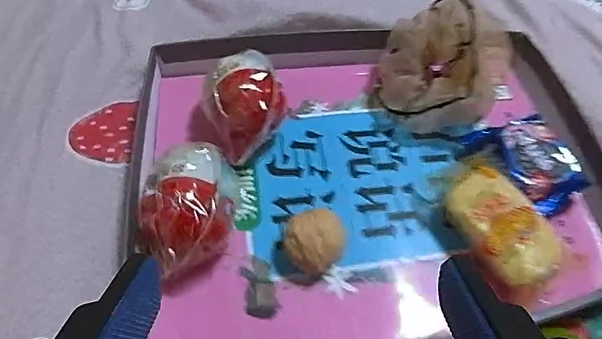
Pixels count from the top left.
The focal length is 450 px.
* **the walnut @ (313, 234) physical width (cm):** 3.3
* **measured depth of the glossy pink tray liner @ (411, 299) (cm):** 22.9
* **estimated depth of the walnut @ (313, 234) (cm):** 22.3
